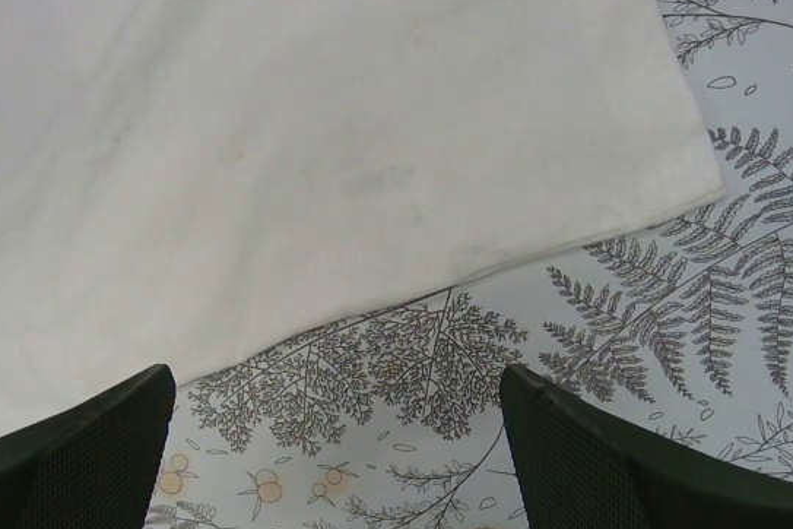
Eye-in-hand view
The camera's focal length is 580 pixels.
the white cloth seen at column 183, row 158 lateral offset relative to the gripper ... Left: 6.6 cm
the white cloth range from camera ... 24.4 cm
